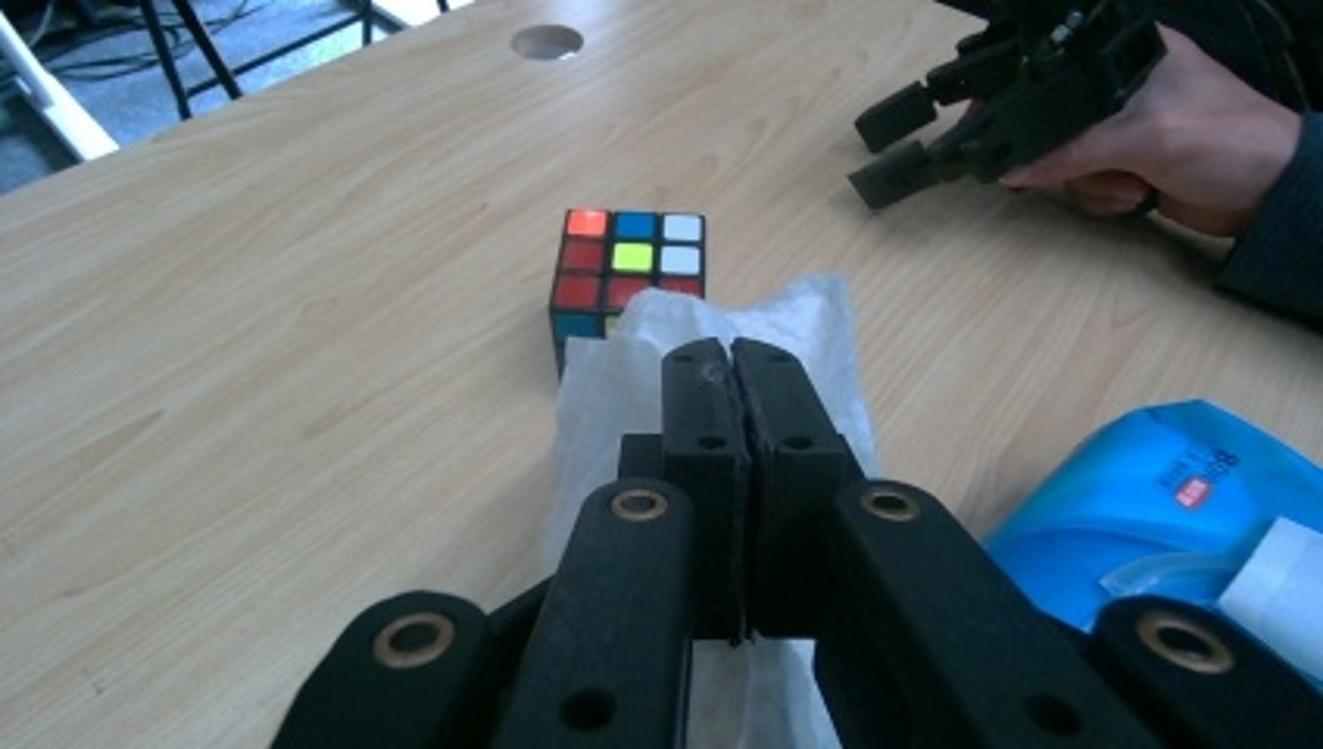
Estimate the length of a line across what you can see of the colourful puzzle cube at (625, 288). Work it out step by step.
Physical size ~ 5.5 cm
Edge pixels: (553, 288), (703, 288)
Size in the image = 703 - 553 = 150 px
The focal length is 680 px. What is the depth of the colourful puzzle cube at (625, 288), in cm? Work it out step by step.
Depth = focal length * physical size / size in the image = 680 * 5.5 / 150 = 24.9 cm
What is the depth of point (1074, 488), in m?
0.200
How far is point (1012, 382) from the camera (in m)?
0.297
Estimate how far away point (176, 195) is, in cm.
35.9
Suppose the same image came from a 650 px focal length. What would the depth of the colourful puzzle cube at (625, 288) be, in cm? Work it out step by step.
Depth = focal length * physical size / size in the image = 650 * 5.5 / 150 = 23.8 cm
